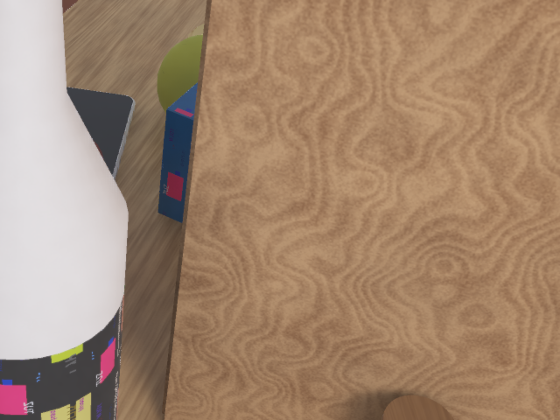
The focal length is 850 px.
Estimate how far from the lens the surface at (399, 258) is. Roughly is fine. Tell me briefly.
Somewhere near 36 cm.
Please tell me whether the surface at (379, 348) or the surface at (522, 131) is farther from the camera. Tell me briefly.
Farther: the surface at (379, 348)
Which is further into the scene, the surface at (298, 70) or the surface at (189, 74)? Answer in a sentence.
The surface at (189, 74) is the more distant one.
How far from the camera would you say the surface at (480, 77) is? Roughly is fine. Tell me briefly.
Approximately 30 cm.
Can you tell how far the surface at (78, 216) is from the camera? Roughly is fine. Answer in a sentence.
It's roughly 28 cm from the lens.
